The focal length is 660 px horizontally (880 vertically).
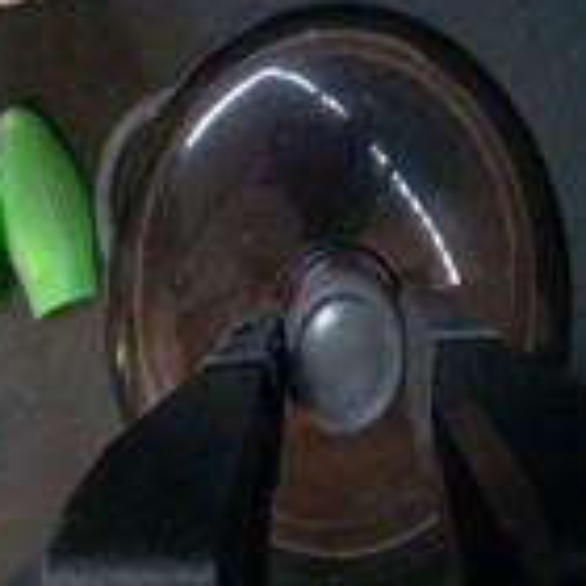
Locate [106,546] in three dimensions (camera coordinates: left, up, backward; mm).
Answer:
(20, -21, -73)

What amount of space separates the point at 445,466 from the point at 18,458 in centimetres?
18.3

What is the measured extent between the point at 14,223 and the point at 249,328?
0.446 feet

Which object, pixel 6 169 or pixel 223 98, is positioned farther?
pixel 6 169

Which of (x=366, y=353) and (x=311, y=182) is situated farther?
(x=311, y=182)

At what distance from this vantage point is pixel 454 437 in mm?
107

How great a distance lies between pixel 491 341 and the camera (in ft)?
0.372

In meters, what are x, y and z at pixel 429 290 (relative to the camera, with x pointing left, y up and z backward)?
(-0.031, 0.000, -0.148)

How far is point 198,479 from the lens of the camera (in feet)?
0.269

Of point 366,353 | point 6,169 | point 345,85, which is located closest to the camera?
point 366,353

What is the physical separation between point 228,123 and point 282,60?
0.016 meters

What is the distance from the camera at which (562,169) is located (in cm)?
23.6

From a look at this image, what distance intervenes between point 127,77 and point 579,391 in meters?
0.185

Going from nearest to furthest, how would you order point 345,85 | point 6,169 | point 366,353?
point 366,353, point 345,85, point 6,169

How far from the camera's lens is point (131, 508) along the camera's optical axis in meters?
0.077

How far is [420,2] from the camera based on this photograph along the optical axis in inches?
9.05

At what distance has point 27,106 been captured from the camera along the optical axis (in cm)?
23.5

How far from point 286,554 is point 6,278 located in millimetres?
140

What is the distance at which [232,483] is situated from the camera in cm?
8.1

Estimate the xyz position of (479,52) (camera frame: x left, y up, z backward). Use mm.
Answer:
(-67, 65, -232)

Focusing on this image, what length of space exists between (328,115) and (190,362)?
5.4 centimetres

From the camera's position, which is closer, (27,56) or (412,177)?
(412,177)

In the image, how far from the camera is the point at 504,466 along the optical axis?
8.4 centimetres
